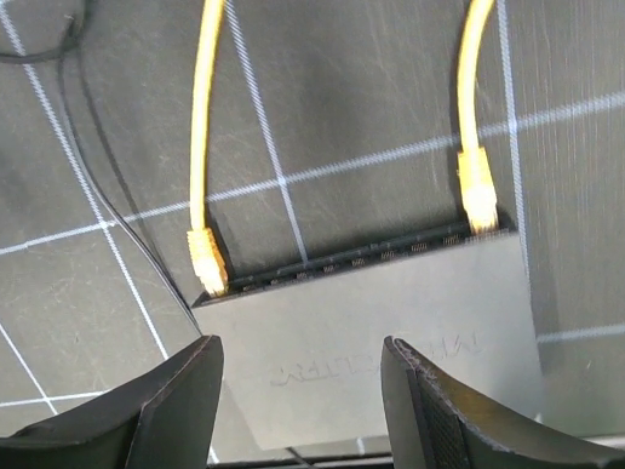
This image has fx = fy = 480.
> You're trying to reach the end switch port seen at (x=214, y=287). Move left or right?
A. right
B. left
B.
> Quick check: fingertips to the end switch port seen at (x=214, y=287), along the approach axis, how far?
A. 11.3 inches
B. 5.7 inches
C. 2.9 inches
C.
